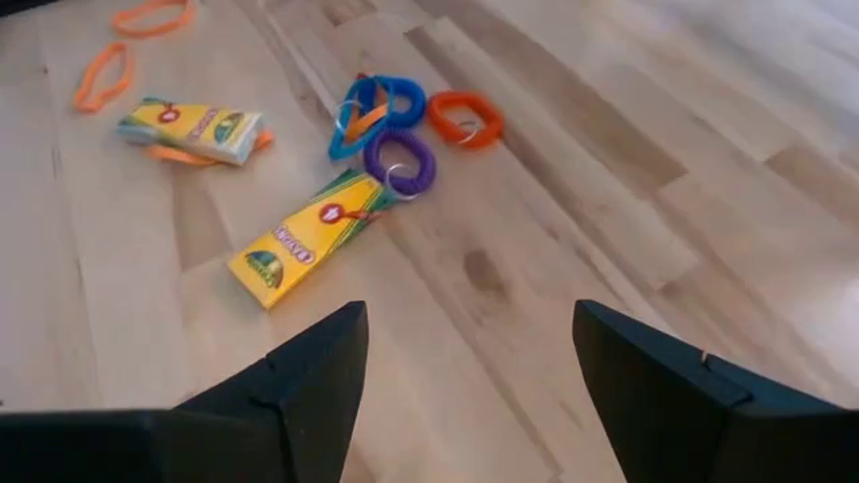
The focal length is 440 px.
**Question:** Advance the TCP 200 millimetres along its approach direction: would it remain short of the yellow packet @ (282, 256)? Return a boolean.
**Answer:** False

**Question:** Quick check: fingertips to the purple coil, along the approach axis, how far?
**Answer:** Approx. 168 millimetres

**Question:** How far across, left or right, is the yellow packet @ (282, 256) from the jaws?
**Answer:** Left: 97 millimetres

**Question:** State the lateral offset of the purple coil with respect to the gripper tips.
**Answer:** Left: 29 millimetres

